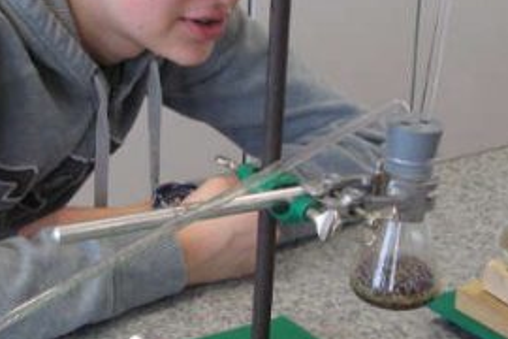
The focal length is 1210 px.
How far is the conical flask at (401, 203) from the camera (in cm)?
83.4
